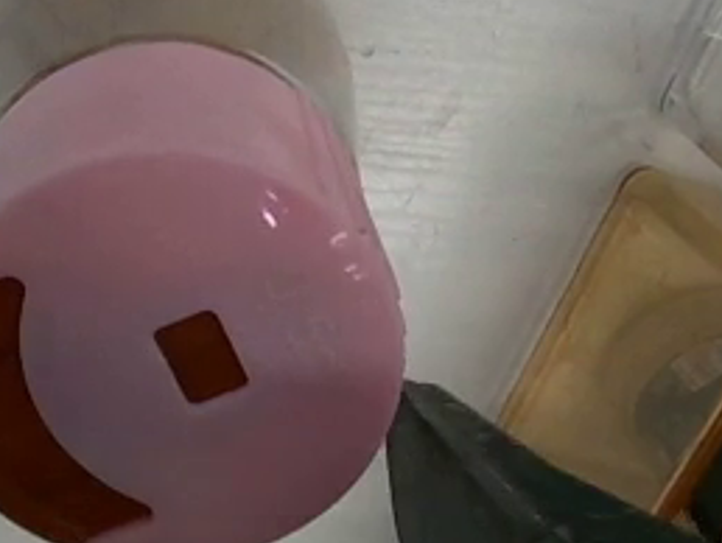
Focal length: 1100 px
Query: Distance of point (121, 505) from the lens?
Result: Approx. 11.1 cm.
Query: distance from camera to point (474, 230)?
Result: Approx. 22.2 cm.
Query: how far behind the pink-capped condiment bottle at (160, 340), depth-wise, is point (645, 82)?
Result: Approx. 11.0 cm.
Query: i need the depth for point (703, 457)
Result: Approx. 17.0 cm.
